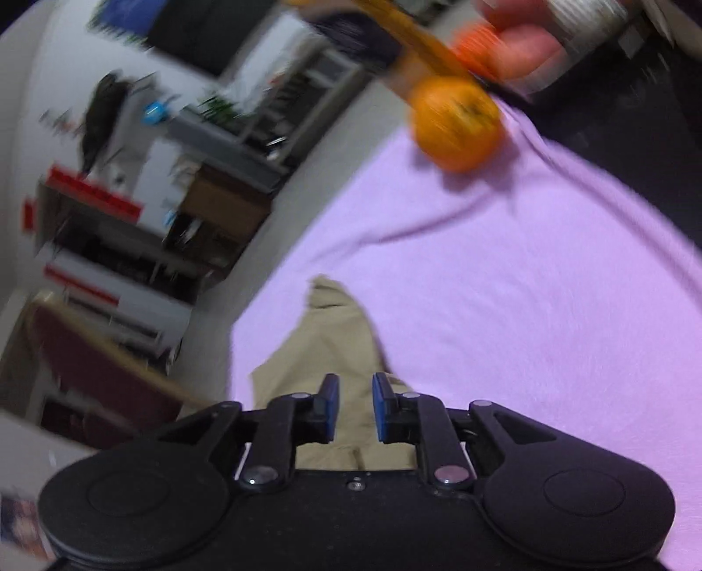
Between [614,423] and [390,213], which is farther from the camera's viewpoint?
[390,213]

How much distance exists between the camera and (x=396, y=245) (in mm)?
354

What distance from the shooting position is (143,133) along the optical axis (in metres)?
1.796

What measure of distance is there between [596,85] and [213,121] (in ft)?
7.443

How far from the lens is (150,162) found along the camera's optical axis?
1.976 metres

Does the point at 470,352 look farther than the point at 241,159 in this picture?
No

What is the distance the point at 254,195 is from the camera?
7.217 feet

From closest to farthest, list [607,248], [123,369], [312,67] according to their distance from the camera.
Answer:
[607,248] < [123,369] < [312,67]

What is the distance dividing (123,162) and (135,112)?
1.497ft

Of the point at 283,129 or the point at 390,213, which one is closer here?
the point at 390,213

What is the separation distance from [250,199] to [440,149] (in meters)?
2.164

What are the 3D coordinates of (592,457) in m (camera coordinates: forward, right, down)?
(0.054, 0.053, 0.034)

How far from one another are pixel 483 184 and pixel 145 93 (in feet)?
7.912

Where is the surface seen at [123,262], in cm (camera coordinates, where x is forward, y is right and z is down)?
(358.2, -318.1, -56.6)

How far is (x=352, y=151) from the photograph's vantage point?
5.251ft

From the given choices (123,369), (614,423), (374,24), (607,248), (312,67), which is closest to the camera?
(614,423)

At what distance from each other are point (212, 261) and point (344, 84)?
5.297 feet

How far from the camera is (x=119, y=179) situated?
2000 millimetres

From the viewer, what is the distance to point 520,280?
0.225 m

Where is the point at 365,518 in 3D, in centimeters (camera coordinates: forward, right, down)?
(4.8, 0.1, 3.7)

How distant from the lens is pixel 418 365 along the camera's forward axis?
0.873 ft

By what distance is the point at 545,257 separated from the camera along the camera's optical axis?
0.703ft

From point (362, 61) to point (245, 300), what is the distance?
174.4 centimetres
